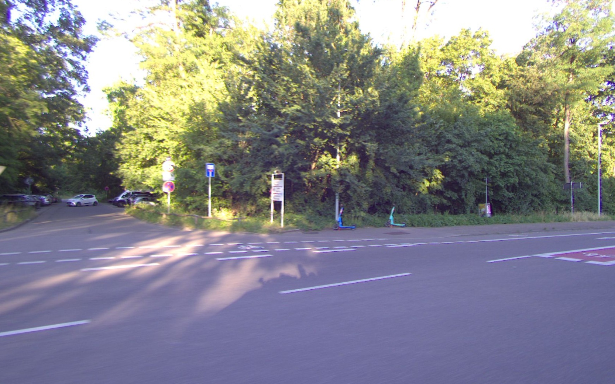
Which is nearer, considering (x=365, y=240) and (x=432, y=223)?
(x=365, y=240)

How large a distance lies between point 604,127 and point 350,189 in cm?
3752

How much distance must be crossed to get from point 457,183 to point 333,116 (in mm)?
12229

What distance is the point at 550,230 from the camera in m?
20.0

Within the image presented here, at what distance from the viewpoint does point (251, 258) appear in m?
8.95

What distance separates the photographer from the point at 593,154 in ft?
137

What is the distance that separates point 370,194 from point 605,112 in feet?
121

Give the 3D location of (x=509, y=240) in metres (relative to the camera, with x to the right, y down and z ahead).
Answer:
(7.53, 1.75, 13.79)

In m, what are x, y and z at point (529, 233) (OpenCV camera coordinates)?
(10.50, 1.90, 17.49)

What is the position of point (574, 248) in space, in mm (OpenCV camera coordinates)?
(8331, 1713, 11613)

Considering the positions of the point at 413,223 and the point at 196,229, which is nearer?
the point at 196,229

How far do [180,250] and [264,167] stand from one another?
28.3 feet

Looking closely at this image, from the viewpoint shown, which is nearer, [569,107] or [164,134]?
[164,134]

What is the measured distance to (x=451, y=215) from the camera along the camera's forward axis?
22983 mm

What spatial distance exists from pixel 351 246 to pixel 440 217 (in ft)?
40.6

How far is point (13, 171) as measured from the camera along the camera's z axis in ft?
82.9

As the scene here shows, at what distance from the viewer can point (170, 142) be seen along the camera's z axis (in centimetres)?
2020

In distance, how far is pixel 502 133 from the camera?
2631cm

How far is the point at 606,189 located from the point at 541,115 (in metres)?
9.66

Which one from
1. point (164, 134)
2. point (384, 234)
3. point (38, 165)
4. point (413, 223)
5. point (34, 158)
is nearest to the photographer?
point (384, 234)

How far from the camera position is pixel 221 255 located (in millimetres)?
9425

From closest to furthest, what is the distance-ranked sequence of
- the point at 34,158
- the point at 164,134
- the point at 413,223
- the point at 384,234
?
the point at 384,234 → the point at 413,223 → the point at 164,134 → the point at 34,158

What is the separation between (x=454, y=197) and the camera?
2597cm
